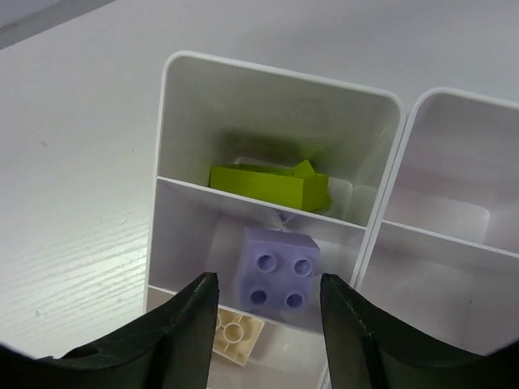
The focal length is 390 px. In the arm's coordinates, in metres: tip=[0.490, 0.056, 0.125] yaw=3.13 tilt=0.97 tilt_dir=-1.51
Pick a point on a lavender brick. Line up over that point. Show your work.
Lavender brick: pixel (279, 267)
Going straight down, the gripper lands at: (273, 280)
Gap right in the image ≈ 0.003 m
Gap up in the image ≈ 0.006 m
Image right, in the arm's axes = (cos(yaw), sin(yaw)) = (cos(3.13), sin(3.13)) = (-1.000, 0.012)
Image up, in the arm's axes = (-sin(yaw), cos(yaw)) = (-0.012, -1.000)
Move = gap right × image right + gap up × image up = 0.003 × (-1.000, 0.012) + 0.006 × (-0.012, -1.000) = (-0.003, -0.006) m
Target = tip + move = (0.490, 0.056) + (-0.003, -0.006) = (0.487, 0.050) m
Distance to move = √((-0.003)² + (-0.006)²) = 0.007 m
Lined up before moving (within 0.02 m)? 0.007 < 0.02, so yes
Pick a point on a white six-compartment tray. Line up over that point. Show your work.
White six-compartment tray: pixel (166, 142)
Going straight down, the gripper lands at: (273, 280)
Gap right in the image ≈ -0.045 m
Gap up in the image ≈ 0.059 m
Image right, in the arm's axes = (cos(yaw), sin(yaw)) = (cos(3.13), sin(3.13)) = (-1.000, 0.012)
Image up, in the arm's axes = (-sin(yaw), cos(yaw)) = (-0.012, -1.000)
Move = gap right × image right + gap up × image up = -0.045 × (-1.000, 0.012) + 0.059 × (-0.012, -1.000) = (0.044, -0.060) m
Target = tip + move = (0.490, 0.056) + (0.044, -0.060) = (0.534, -0.004) m
Distance to move = √(0.044² + (-0.060)²) = 0.074 m
Lined up before moving (within 0.02 m)? 0.074 ≥ 0.02, so no
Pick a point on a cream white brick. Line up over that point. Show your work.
Cream white brick: pixel (235, 335)
Going straight down, the gripper lands at: (273, 280)
Gap right in the image ≈ -0.032 m
Gap up in the image ≈ -0.036 m
Image right, in the arm's axes = (cos(yaw), sin(yaw)) = (cos(3.13), sin(3.13)) = (-1.000, 0.012)
Image up, in the arm's axes = (-sin(yaw), cos(yaw)) = (-0.012, -1.000)
Move = gap right × image right + gap up × image up = -0.032 × (-1.000, 0.012) + (-0.036) × (-0.012, -1.000) = (0.032, 0.036) m
Target = tip + move = (0.490, 0.056) + (0.032, 0.036) = (0.522, 0.092) m
Distance to move = √(0.032² + 0.036²) = 0.048 m
Lined up before moving (within 0.02 m)? 0.048 ≥ 0.02, so no
